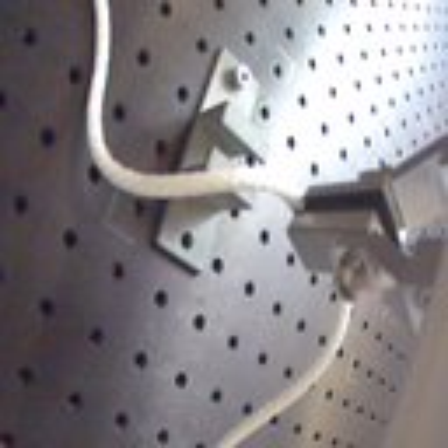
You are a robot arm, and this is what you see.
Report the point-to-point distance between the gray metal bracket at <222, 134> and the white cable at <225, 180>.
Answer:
48 mm
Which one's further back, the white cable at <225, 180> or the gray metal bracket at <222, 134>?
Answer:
the gray metal bracket
